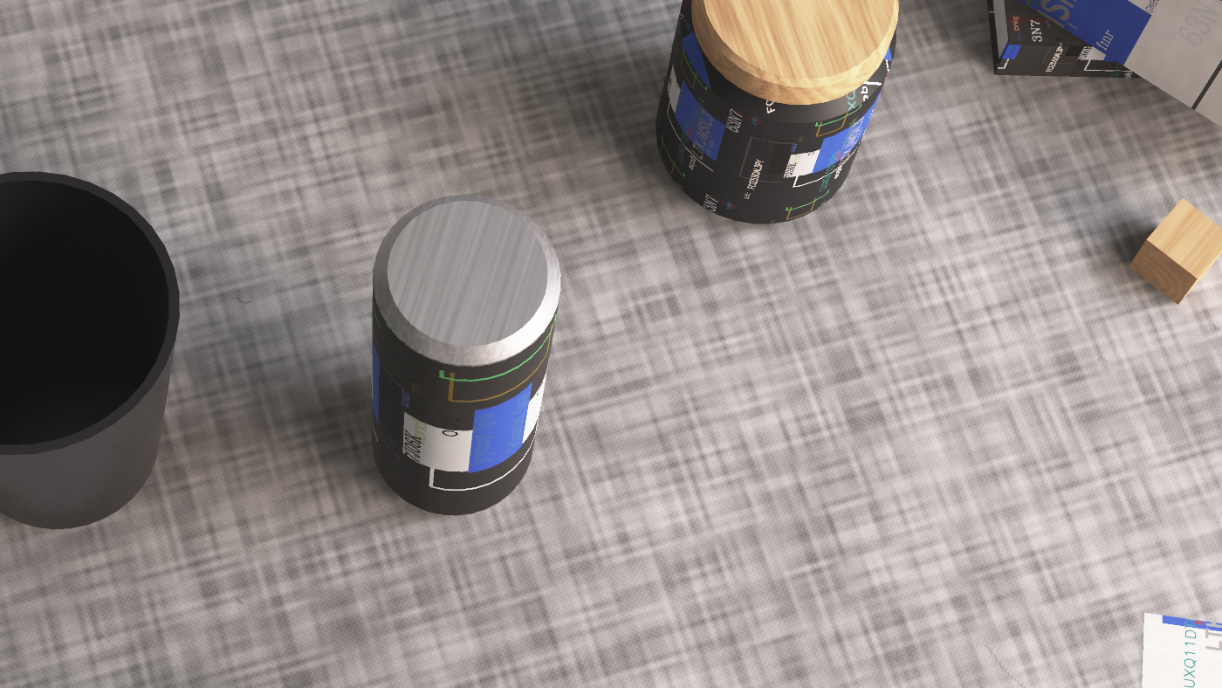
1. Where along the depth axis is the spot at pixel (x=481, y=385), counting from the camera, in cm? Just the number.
69.6
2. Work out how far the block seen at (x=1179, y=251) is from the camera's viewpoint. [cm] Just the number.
83.9
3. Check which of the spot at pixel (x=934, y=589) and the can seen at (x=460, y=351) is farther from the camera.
spot at pixel (x=934, y=589)
